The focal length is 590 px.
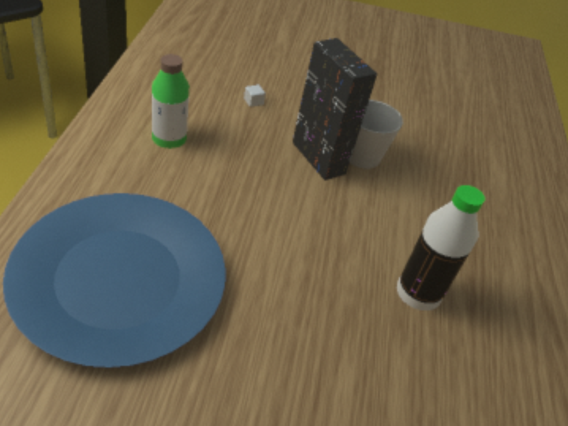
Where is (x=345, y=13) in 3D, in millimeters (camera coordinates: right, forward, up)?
(131, 1272, 428)

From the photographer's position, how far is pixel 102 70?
1938mm

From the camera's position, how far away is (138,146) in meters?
0.87

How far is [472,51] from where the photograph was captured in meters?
1.23

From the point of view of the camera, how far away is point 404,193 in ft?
2.92

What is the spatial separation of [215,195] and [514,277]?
1.355 ft

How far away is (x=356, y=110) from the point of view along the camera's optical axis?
2.637 ft

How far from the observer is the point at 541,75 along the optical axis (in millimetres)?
1204

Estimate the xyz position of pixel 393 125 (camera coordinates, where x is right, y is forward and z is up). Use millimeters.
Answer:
(163, 905, 132)

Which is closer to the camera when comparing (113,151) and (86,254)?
(86,254)

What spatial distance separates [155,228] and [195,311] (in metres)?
0.14

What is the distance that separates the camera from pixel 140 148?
34.16 inches

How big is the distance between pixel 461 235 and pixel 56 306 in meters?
0.45

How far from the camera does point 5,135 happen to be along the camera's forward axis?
184.2cm

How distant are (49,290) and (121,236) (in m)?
0.11

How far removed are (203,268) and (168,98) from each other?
0.838 feet

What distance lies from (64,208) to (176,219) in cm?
14.4

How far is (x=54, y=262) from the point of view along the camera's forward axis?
0.69 meters

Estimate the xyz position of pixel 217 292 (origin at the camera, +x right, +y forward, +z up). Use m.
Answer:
(-0.078, 0.688, -0.092)
